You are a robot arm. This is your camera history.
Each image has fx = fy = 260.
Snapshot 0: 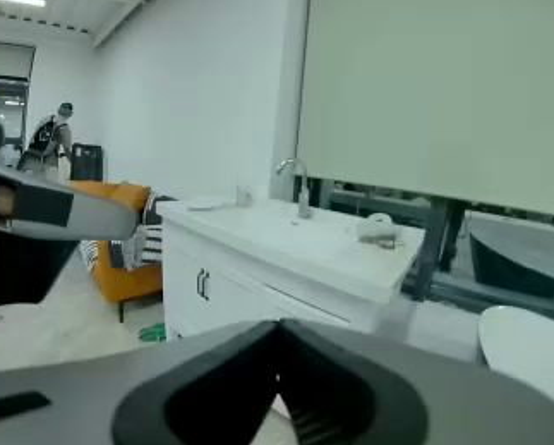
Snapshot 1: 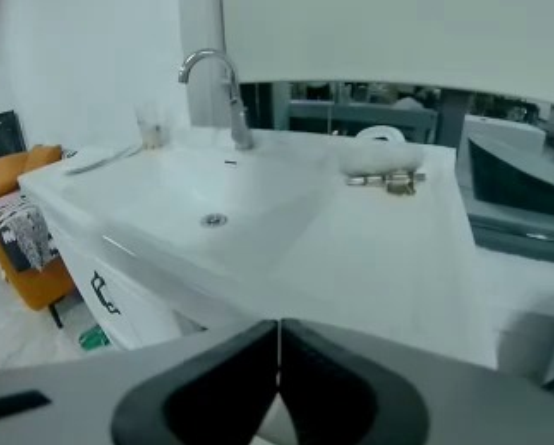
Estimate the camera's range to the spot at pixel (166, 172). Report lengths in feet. 2.4
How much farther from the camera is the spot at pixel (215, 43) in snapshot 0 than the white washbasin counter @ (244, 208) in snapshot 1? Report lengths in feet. 2.9
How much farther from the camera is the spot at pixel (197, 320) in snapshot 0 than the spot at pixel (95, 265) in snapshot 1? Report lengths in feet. 1.9
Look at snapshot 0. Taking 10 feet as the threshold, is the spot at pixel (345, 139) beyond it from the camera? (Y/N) N.
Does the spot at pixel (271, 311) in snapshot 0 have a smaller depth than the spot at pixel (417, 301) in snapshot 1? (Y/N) N.
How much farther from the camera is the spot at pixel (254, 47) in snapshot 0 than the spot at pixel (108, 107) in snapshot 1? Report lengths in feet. 0.9
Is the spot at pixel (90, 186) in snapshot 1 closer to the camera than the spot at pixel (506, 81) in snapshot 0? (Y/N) Y.
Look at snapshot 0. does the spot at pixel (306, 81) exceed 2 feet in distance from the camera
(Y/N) Y.
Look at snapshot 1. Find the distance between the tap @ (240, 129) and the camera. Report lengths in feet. 1.9
